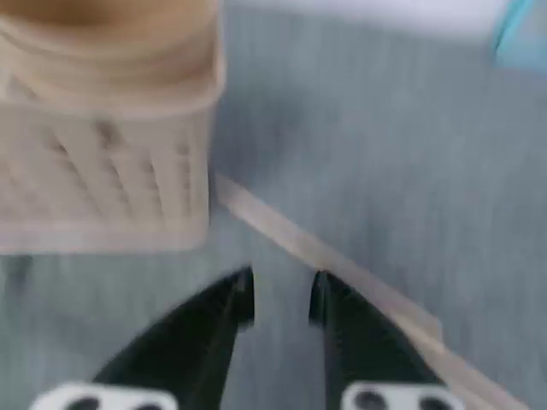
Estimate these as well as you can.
Question: Which is nearer in depth, the spot at [379, 368] or the chopstick at [325, 257]?
Answer: the spot at [379, 368]

Question: Estimate how far from the lens the spot at [371, 172] is.
Answer: 0.310m

Question: Camera distance of the spot at [360, 123]?
Answer: 0.327m

Question: How far apart, point to point, are the spot at [486, 385] and the spot at [11, 342]?
Answer: 0.302m

Question: Along the viewing direction, how far away is the spot at [376, 231]?
Answer: 0.290m

